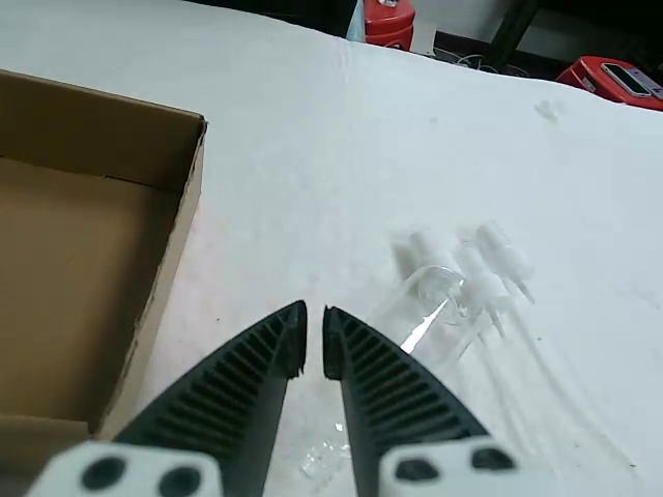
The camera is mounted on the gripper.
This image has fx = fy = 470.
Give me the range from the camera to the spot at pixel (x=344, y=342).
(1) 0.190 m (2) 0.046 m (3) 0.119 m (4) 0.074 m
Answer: 3
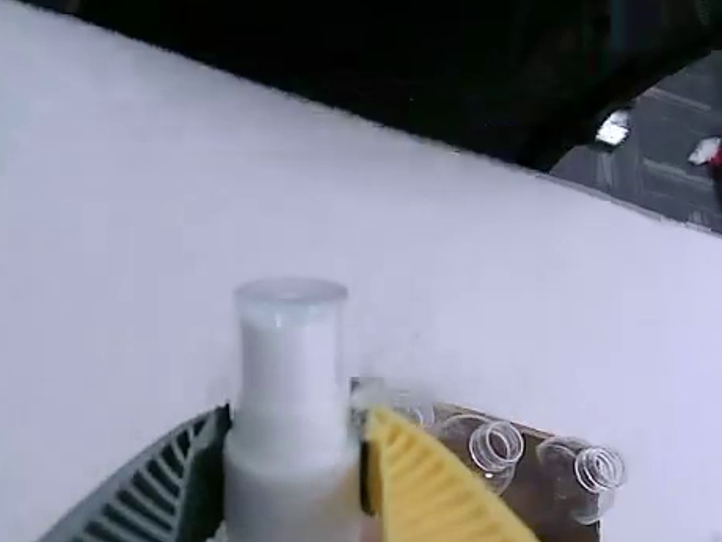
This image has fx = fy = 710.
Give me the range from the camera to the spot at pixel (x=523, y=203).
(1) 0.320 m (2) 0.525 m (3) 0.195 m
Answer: 2
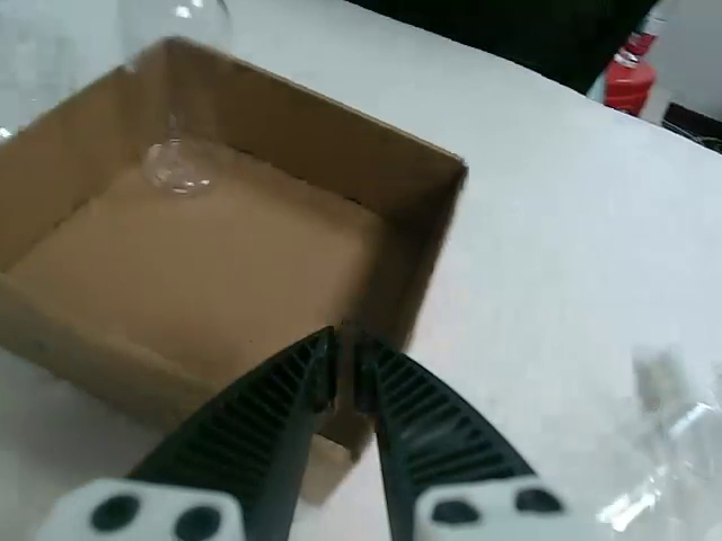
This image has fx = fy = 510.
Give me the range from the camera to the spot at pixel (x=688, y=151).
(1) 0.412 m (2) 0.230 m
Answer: 1
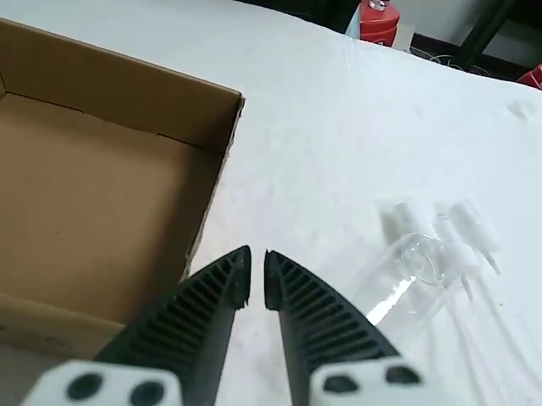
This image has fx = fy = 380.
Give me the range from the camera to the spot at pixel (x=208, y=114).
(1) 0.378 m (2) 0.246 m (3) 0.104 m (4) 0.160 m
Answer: 2
